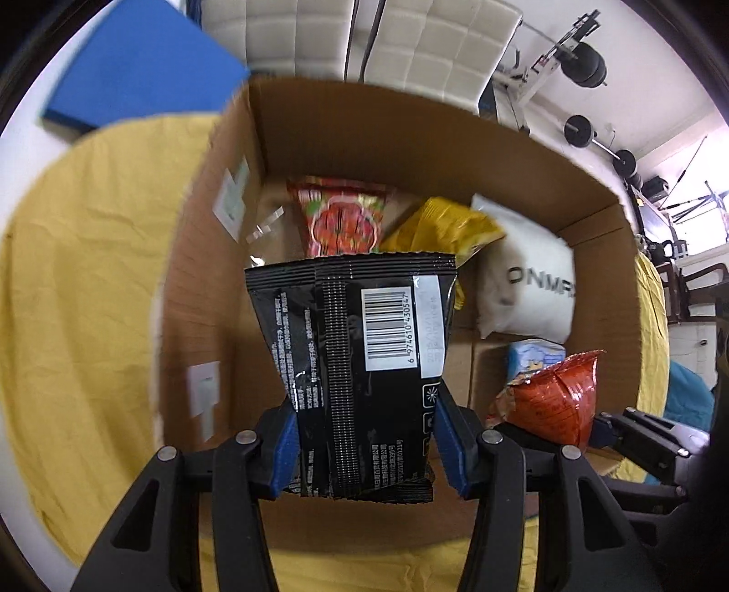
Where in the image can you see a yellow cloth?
[82, 273]

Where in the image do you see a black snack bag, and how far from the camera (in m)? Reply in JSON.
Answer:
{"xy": [359, 355], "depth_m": 0.090}

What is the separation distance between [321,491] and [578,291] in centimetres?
28.6

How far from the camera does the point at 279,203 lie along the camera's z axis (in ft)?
0.72

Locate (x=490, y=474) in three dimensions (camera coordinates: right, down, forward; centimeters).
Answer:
(3.3, 4.4, 6.0)

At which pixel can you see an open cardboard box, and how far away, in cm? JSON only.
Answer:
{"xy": [410, 136], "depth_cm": 18.8}

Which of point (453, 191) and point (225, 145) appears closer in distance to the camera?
point (225, 145)

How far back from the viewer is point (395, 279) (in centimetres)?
9.1

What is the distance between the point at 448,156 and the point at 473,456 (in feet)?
0.73

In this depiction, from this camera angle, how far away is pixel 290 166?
8.89 inches

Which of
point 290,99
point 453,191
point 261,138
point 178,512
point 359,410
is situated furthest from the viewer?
point 453,191

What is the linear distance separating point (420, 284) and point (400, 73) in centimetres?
90.6

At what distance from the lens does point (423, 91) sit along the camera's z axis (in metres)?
0.69

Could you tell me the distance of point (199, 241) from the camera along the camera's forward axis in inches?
5.04

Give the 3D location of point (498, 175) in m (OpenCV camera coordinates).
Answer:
(0.121, -0.122, 0.216)

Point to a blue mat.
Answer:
(136, 68)

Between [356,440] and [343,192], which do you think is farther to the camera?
[343,192]

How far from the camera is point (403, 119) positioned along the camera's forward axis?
171 millimetres

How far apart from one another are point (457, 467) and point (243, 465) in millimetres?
59

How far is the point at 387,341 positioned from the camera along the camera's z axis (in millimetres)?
90

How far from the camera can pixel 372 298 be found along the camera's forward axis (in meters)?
0.09
